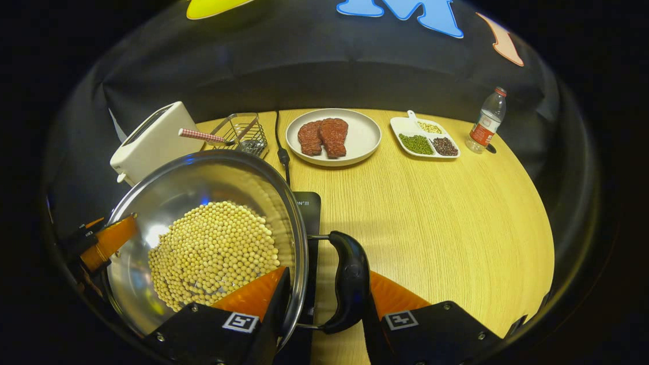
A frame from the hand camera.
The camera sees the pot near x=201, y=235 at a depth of 18 centimetres.
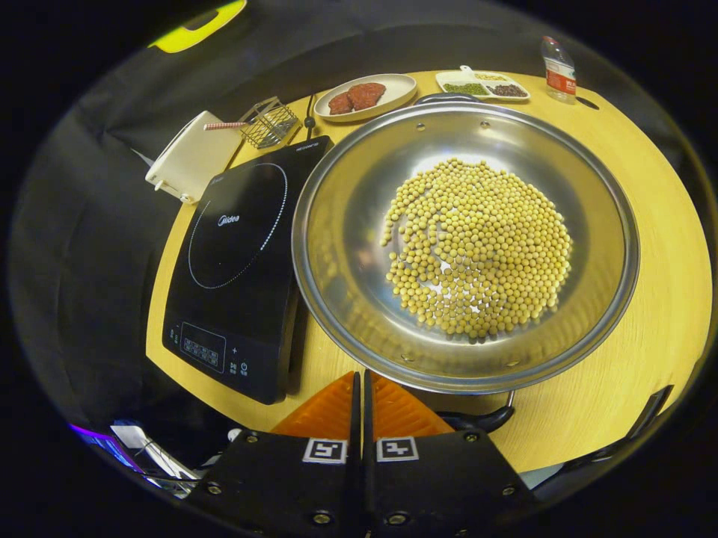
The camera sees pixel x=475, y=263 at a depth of 18 centimetres.
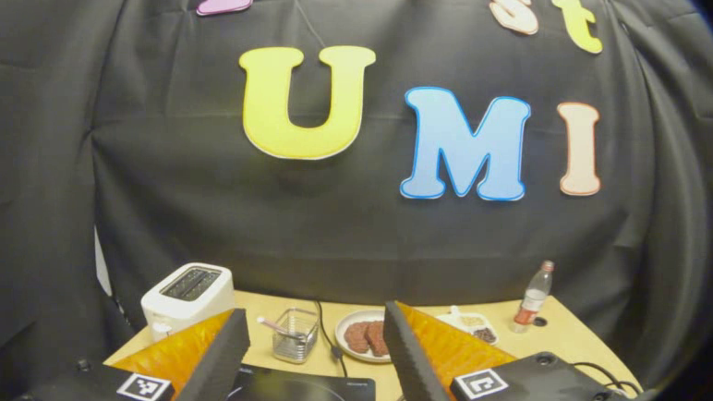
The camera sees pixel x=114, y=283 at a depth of 81 centimetres.
